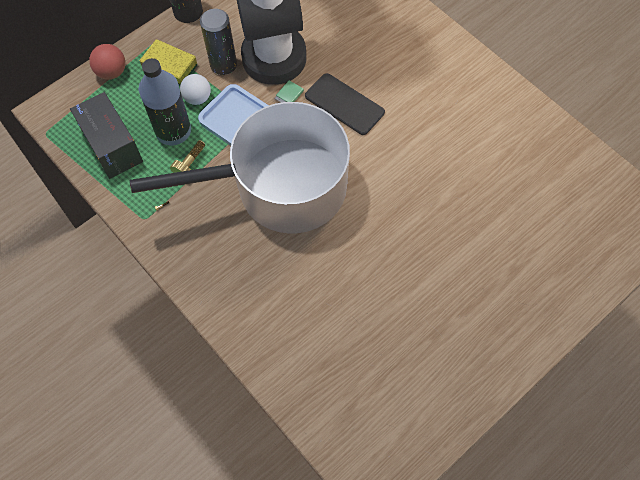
<question>Can you tell how far the plug at (289, 93) is from the camera? (Unit: m)</question>
<answer>roughly 1.45 m</answer>
<question>What's the camera's distance to the sponge at (171, 59)? (Unit: m)</question>
<answer>roughly 1.47 m</answer>
<question>distance camera the can at (218, 41)
(Unit: m)</question>
<answer>roughly 1.39 m</answer>
<question>Along the viewing direction, how far away is the ball at (195, 89)? (Unit: m)</question>
<answer>roughly 1.41 m</answer>
<question>How far is point (630, 140) located from the ball at (195, 89)? (Unit: m)</question>
<answer>roughly 1.60 m</answer>
<question>Is point (27, 428) nearer to the camera than point (361, 107), or the other way round?</question>
<answer>point (361, 107)</answer>
<question>What's the distance to point (317, 110) from the camera position? (Unit: m)</question>
<answer>roughly 1.32 m</answer>
<question>The can at (218, 41) is how far from the sponge at (171, 59)? (Unit: m)</question>
<answer>roughly 0.13 m</answer>
